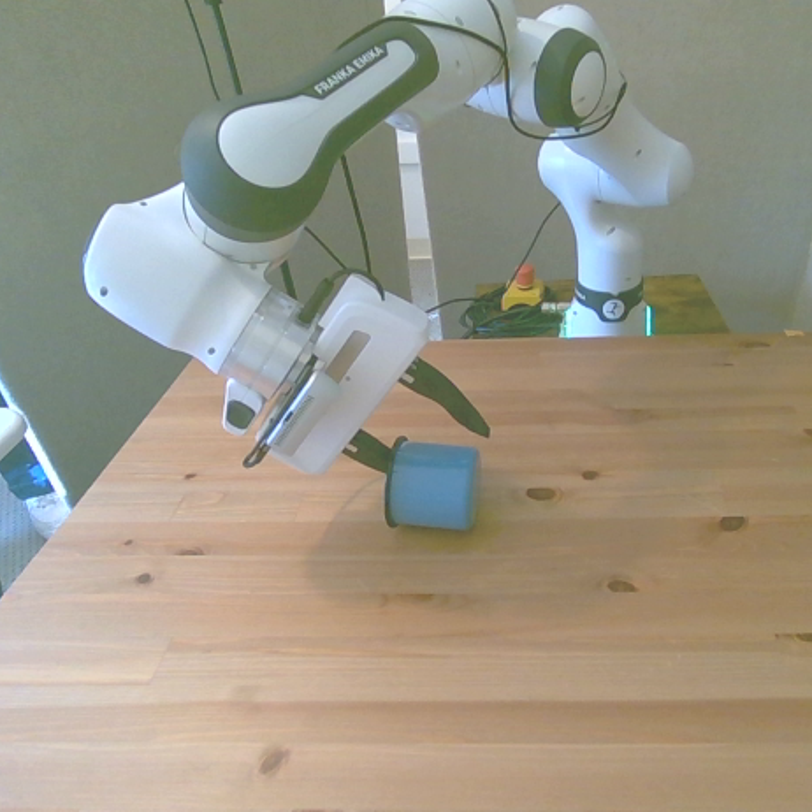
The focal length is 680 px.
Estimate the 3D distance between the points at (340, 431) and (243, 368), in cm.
10.5
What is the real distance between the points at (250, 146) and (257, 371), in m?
0.171
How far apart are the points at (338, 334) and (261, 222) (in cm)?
10.5
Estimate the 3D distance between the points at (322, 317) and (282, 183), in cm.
11.6
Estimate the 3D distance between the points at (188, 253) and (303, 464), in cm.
21.2
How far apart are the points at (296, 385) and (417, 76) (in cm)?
28.5
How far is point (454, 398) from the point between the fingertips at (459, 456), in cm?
7.0
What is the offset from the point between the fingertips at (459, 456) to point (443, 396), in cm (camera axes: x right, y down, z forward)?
-1.0, -5.7, -5.4
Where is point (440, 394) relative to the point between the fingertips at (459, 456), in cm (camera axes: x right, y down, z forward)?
-1.3, -5.8, -5.5
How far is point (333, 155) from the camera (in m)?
0.514
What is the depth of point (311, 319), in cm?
55.7
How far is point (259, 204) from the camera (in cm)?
47.7
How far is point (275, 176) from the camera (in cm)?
47.5
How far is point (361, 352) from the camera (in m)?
0.558
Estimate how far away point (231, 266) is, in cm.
54.9
